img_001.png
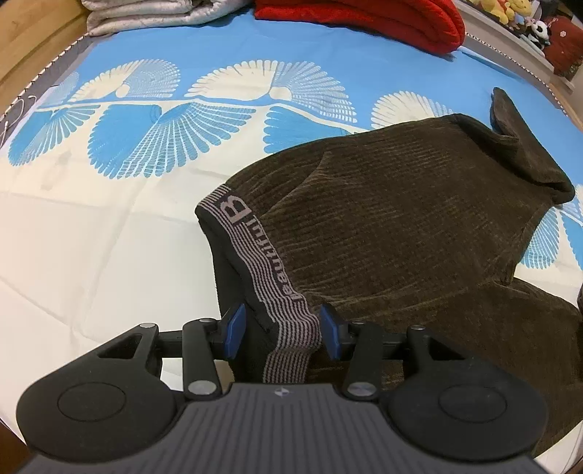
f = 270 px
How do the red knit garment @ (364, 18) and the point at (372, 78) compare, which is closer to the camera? point at (372, 78)
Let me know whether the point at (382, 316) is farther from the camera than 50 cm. Nope
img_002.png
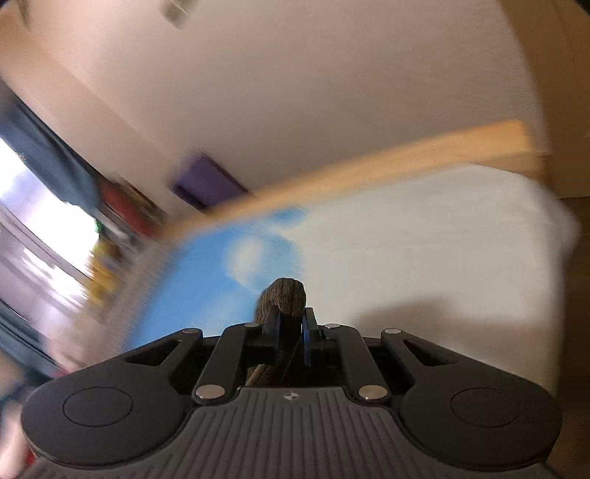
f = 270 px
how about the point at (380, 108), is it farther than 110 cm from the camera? Nope
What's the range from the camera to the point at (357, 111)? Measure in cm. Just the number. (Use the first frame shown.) 37.8
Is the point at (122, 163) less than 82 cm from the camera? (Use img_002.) Nope
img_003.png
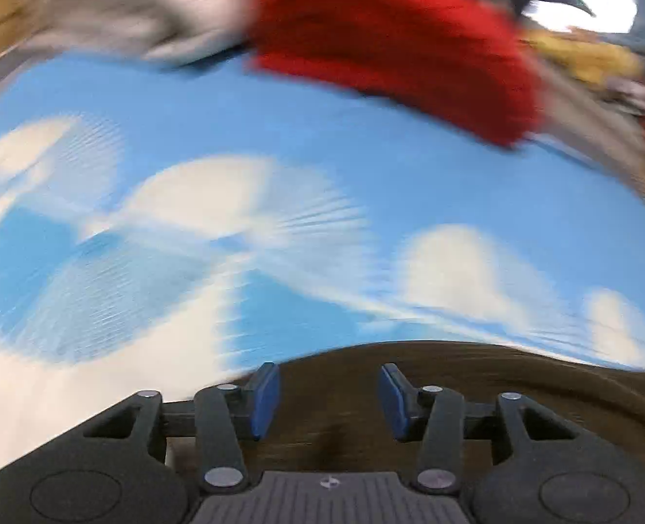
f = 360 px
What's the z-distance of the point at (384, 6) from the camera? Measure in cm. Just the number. 45.5
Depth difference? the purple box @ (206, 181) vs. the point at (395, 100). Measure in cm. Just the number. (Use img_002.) 56.0
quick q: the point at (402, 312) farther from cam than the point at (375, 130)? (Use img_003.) Nope
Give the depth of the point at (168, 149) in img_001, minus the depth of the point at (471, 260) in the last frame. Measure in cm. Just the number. -9.1
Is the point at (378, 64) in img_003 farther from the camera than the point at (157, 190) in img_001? Yep
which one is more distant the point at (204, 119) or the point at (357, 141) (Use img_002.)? point at (204, 119)
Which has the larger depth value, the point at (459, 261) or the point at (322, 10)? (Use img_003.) point at (322, 10)
